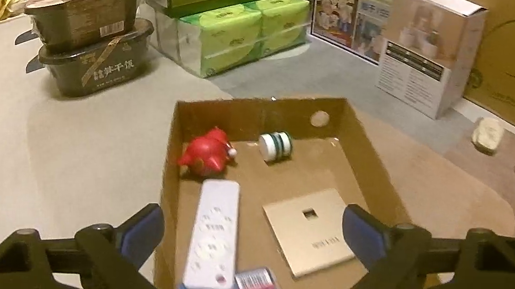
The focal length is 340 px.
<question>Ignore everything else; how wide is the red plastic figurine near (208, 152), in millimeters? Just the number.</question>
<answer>46</answer>
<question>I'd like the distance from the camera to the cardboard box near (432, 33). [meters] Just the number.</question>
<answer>0.449</answer>
